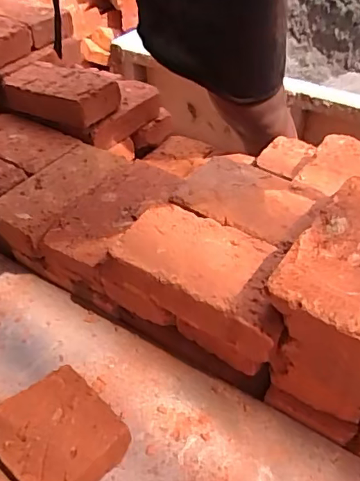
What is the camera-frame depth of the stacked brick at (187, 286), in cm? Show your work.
Edges: (115, 241), (279, 333)
Physical size across the line of sight ≈ 20.3 cm
Size in pixels = sqrt((279 - 115)^2 + (333 - 241)^2) = 188 px
Focal length ≈ 500 px
Distance from the camera = focal length * physical size / size in pixels = 500 * 20.3 / 188 = 54.0 cm
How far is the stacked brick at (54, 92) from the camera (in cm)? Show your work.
Edges: (1, 86), (120, 103)
Physical size across the line of sight ≈ 20.5 cm
Size in pixels = sqrt((120 - 1)^2 + (103 - 86)^2) = 120 px
Distance from the camera = focal length * physical size / size in pixels = 500 * 20.5 / 120 = 85.4 cm
